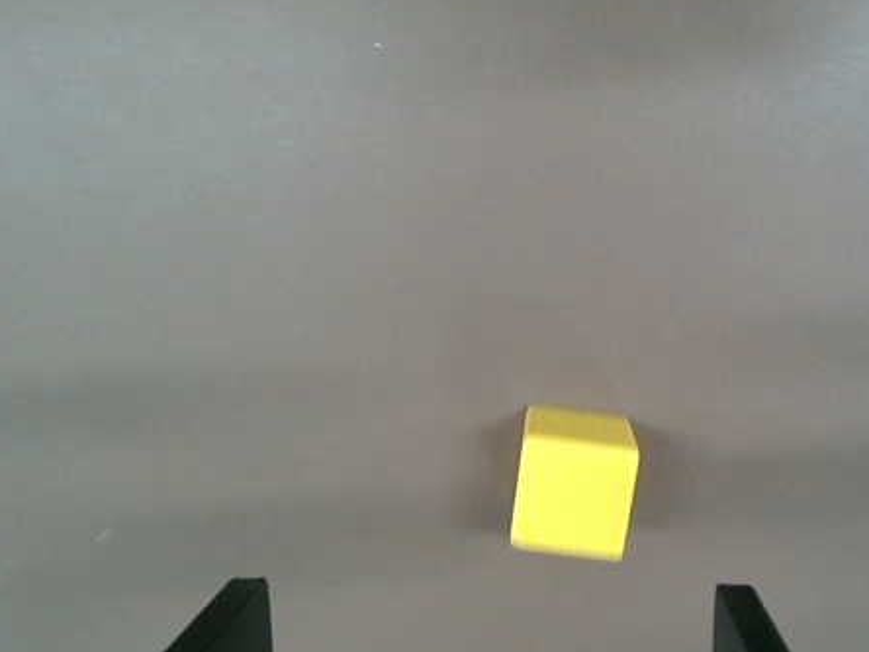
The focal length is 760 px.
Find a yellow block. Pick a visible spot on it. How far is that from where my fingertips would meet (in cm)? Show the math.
Where the fingertips would meet: at (499, 603), depth ≈ 16.4 cm
Yellow block: at (580, 457), depth ≈ 31.9 cm
Forward = object depth − fingertip depth = 31.9 − 16.4 = 15.5 cm
Right of the fingertips ≈ 2.4 cm
Down from the fingertips ≈ -0.5 cm
Total distance = √(forward² + right² + down²) = √(15.5² + 2.4² + (-0.5)²) = 15.7 cm
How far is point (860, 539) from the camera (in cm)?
37.5
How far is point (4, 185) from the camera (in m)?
0.345
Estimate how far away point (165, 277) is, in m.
0.352
